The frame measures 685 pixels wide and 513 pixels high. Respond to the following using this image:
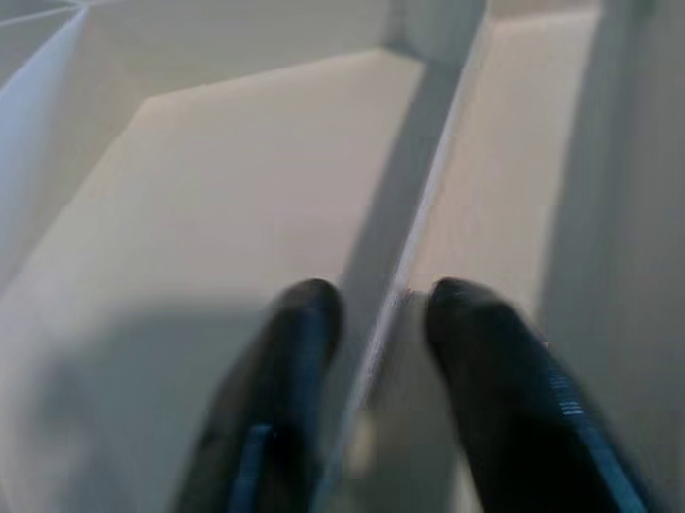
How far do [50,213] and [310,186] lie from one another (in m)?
0.143

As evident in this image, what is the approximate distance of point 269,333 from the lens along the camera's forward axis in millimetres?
75

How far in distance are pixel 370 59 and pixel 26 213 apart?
0.178 m

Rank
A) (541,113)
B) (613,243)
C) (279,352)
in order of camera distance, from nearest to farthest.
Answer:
(279,352) → (613,243) → (541,113)

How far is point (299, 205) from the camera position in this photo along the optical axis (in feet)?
0.514

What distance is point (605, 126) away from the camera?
13.4 centimetres

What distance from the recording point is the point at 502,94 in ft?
0.501

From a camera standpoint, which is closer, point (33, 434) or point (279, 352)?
point (279, 352)

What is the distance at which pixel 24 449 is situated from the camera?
13.0 centimetres

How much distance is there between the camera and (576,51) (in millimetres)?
157

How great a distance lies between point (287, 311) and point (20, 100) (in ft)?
0.683

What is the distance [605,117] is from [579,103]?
0.035 feet

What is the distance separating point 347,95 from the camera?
18.8 cm

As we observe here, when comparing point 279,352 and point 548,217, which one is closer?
point 279,352

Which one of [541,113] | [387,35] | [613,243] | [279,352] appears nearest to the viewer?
[279,352]

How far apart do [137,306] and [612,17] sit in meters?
0.201

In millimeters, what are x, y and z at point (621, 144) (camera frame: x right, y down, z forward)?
(81, -33, 127)

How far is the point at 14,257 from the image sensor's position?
0.652 feet

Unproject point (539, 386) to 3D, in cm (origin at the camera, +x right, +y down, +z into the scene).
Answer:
(2.8, 1.9, 6.3)

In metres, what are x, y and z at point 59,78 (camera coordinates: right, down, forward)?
(-0.143, -0.089, 0.216)

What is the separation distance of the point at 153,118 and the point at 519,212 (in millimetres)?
202

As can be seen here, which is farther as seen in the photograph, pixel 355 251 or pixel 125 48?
pixel 125 48

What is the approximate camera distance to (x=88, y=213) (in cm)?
20.9
